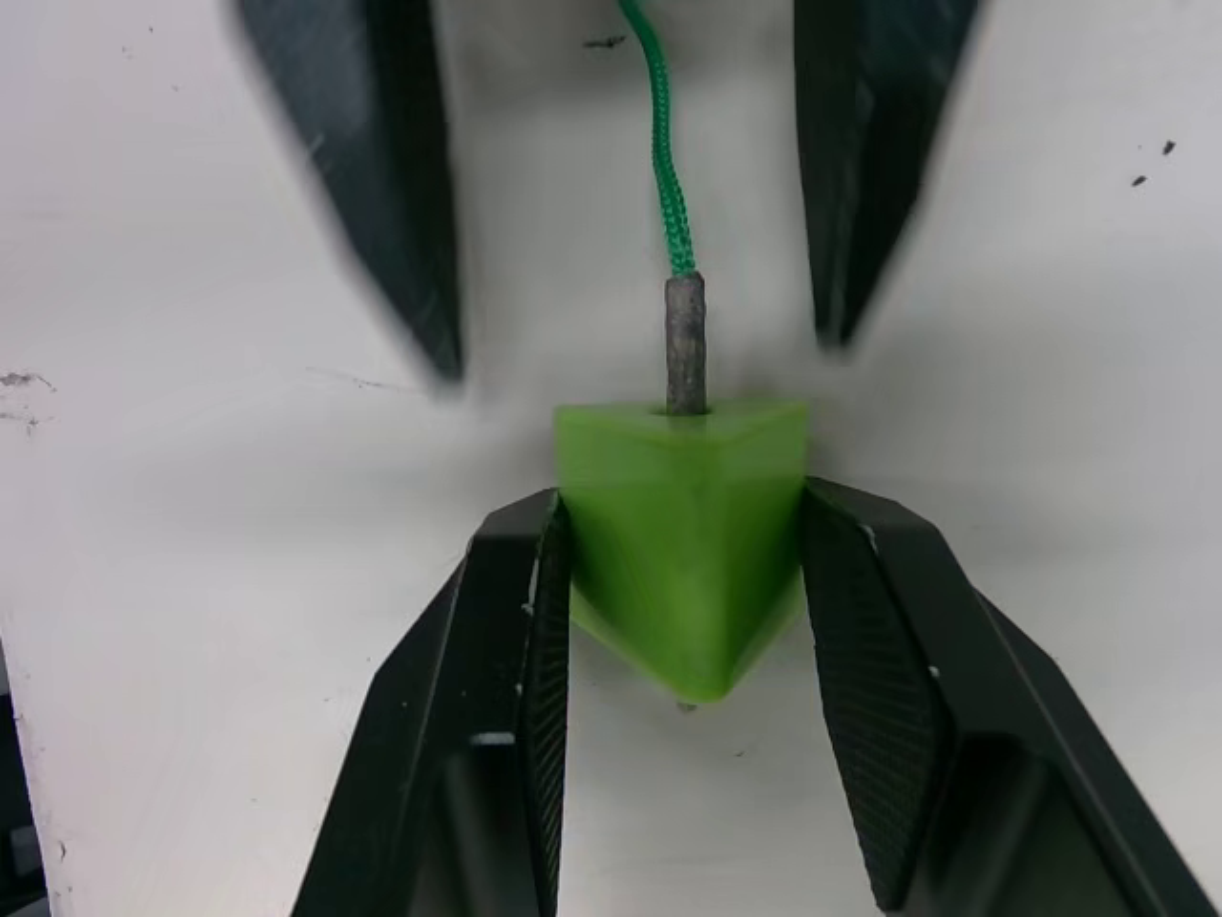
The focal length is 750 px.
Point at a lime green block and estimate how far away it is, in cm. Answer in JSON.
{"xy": [680, 505], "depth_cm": 7.6}
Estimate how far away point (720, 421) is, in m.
0.085
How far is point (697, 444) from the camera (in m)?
0.076
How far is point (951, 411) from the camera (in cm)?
9.8
